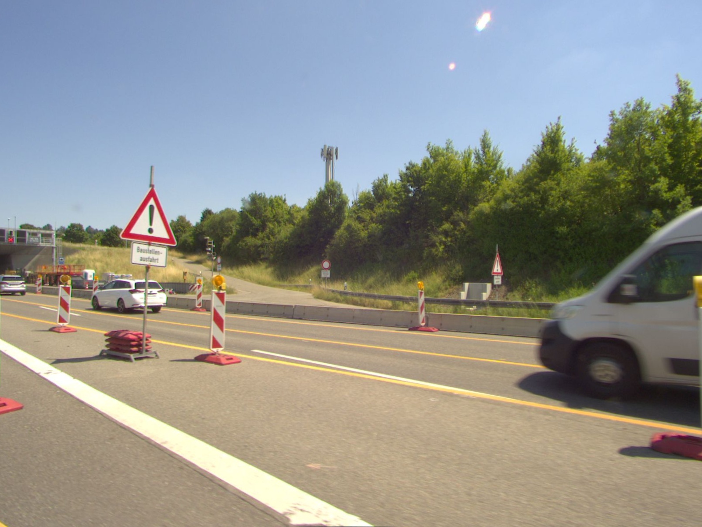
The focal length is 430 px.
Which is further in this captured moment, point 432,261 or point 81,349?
point 432,261

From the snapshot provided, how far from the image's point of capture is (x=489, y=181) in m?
33.4

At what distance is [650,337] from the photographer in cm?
541

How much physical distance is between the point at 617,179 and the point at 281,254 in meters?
42.9

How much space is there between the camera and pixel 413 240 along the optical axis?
116 ft

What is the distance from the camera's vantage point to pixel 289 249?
2345 inches

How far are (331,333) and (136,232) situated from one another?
6537 millimetres

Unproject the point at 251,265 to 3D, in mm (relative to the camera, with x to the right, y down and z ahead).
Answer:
(-14797, 345, 63956)

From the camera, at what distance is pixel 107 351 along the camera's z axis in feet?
26.5

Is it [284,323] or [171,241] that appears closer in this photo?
[171,241]

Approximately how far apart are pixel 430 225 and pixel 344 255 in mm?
12647

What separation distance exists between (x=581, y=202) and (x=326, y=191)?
3336 centimetres

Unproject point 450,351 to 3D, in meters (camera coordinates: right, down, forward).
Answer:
(2.25, 1.91, 9.72)

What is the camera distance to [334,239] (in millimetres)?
54434

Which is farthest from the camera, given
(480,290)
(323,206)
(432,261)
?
(323,206)

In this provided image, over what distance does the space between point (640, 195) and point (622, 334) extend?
76.1 feet

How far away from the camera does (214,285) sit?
48110 mm

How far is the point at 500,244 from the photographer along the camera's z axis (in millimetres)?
27031

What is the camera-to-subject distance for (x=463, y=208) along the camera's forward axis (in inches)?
1329

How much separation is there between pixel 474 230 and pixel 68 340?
82.3 feet

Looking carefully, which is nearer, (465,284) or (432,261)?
(465,284)

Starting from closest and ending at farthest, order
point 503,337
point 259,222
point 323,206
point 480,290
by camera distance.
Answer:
point 503,337, point 480,290, point 323,206, point 259,222

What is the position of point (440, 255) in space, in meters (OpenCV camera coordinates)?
(6.37, -0.54, 30.77)
